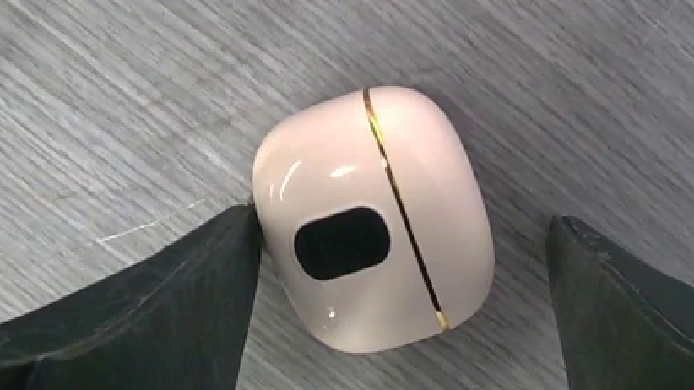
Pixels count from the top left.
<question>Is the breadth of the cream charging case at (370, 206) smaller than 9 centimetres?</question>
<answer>yes</answer>
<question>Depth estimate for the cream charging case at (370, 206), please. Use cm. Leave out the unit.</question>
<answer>13.4</answer>
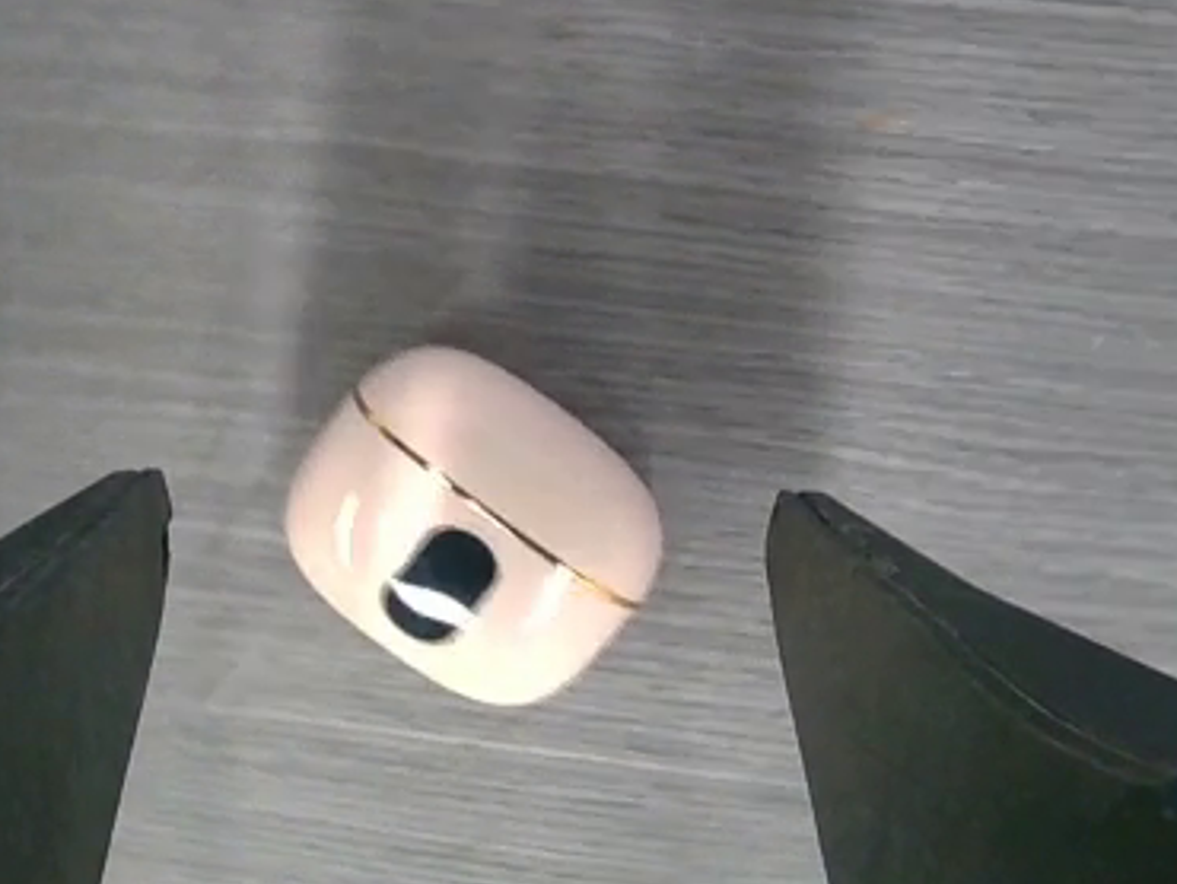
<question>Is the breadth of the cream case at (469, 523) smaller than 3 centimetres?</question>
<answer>no</answer>
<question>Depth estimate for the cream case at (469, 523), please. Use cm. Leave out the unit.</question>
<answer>17.7</answer>
